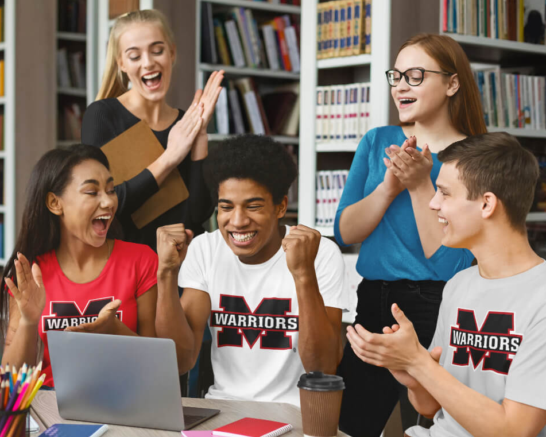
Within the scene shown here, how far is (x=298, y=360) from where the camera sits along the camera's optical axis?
1.76m

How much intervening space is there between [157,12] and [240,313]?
113cm

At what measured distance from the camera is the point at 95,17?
13.7ft

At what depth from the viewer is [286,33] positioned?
3.96 m

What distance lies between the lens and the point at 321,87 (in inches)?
109

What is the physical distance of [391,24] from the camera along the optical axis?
2509mm

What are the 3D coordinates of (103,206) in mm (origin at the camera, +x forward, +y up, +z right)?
(1917, 35, -498)

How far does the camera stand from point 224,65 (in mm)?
3677

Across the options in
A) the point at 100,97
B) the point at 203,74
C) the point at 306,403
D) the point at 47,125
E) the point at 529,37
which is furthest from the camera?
the point at 47,125

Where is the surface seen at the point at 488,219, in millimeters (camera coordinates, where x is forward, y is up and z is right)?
(1480, -1, 488)

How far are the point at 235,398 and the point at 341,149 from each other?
1284 mm

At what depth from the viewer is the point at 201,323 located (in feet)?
5.94

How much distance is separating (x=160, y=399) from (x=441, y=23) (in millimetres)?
1986

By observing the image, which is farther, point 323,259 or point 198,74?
point 198,74

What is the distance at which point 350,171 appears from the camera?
205 centimetres

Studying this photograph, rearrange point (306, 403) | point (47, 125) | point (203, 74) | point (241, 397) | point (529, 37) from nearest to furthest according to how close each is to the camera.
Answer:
1. point (306, 403)
2. point (241, 397)
3. point (529, 37)
4. point (203, 74)
5. point (47, 125)

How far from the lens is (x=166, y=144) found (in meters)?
2.24

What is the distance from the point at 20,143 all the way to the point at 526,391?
3.61 metres

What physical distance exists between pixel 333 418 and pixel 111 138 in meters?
1.32

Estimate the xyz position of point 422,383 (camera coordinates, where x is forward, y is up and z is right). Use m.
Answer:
(1.35, -0.34, 0.31)

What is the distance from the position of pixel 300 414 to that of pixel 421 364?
0.29m

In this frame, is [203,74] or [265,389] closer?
[265,389]

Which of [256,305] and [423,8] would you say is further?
[423,8]
